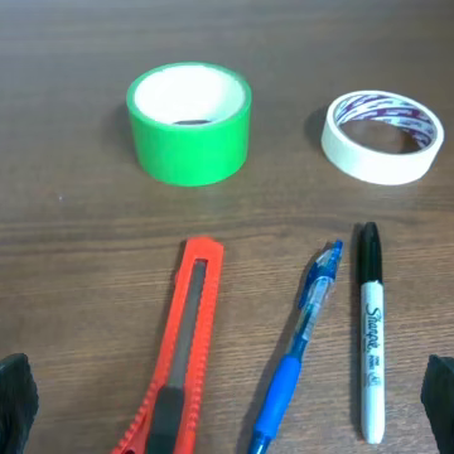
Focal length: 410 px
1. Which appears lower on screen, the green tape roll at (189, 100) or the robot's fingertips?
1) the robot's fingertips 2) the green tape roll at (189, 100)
1)
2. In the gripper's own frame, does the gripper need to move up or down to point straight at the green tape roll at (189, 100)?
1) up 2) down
1)
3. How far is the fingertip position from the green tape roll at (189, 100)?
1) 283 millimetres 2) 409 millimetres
1)
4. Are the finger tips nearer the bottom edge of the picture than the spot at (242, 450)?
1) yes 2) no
2)
